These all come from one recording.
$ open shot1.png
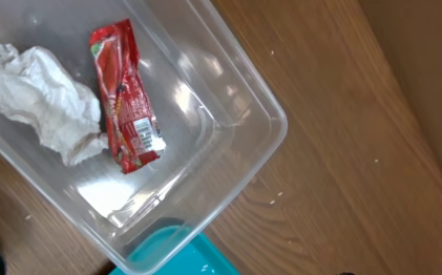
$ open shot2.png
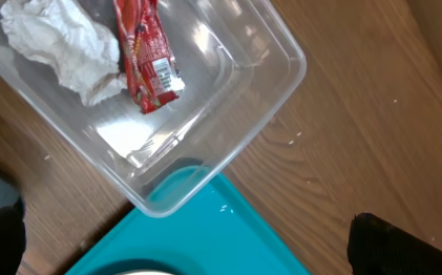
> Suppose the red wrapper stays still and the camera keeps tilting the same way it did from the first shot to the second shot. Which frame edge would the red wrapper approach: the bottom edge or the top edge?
The top edge.
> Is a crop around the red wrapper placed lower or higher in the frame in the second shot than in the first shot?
Higher.
